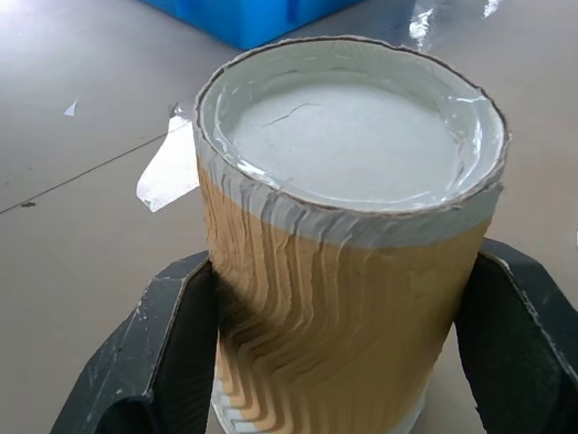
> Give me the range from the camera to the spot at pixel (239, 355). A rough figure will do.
About 9 centimetres
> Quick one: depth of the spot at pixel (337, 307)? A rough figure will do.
About 7 centimetres
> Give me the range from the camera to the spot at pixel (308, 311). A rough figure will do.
About 7 centimetres
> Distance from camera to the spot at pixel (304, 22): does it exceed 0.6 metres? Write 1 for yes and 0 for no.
0
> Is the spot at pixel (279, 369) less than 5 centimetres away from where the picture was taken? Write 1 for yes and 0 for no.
0
